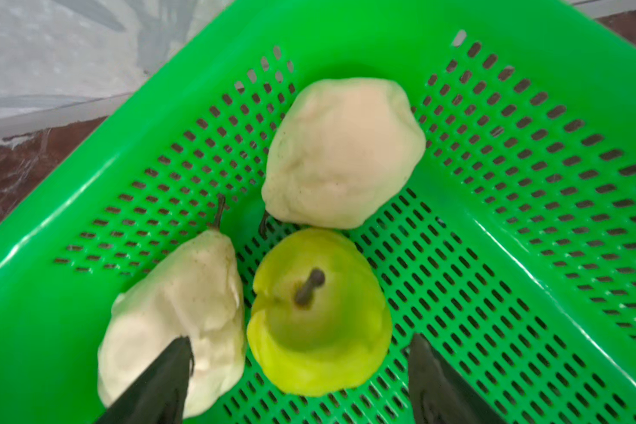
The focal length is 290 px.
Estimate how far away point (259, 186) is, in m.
0.182
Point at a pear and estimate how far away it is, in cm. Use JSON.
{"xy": [319, 330], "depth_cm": 12.6}
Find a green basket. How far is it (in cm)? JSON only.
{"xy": [539, 250], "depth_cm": 15.4}
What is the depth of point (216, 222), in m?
0.168
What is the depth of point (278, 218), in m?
0.161
